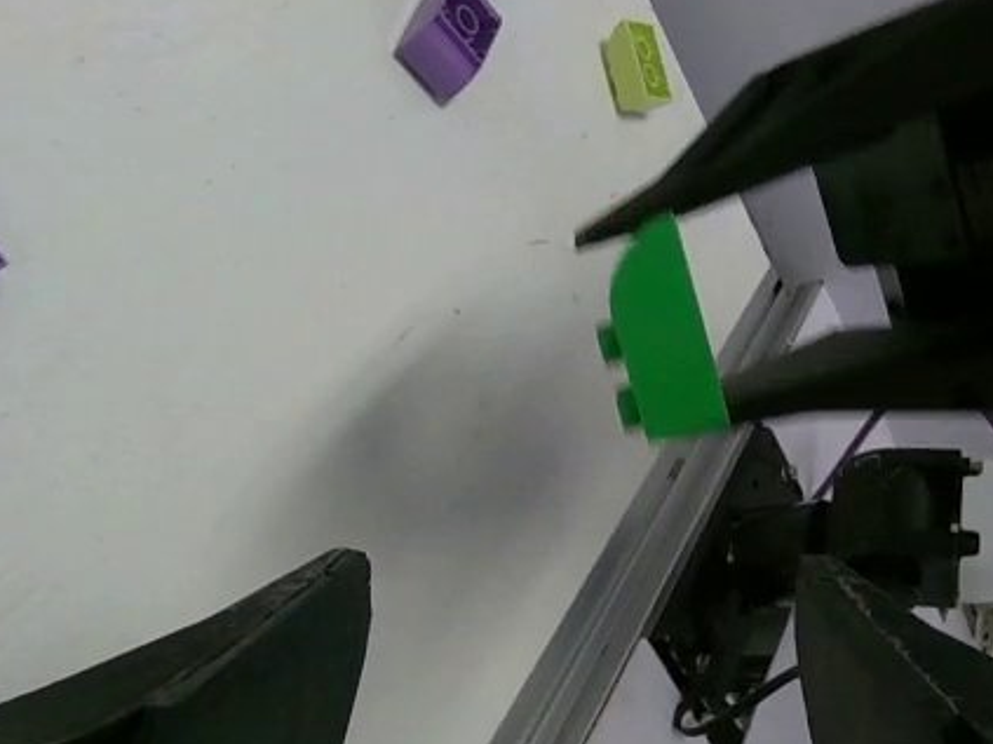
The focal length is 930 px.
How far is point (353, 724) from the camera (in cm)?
35.0
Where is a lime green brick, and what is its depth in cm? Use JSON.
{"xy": [632, 52], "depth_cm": 54.2}
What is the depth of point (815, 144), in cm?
19.9
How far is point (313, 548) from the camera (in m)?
0.35
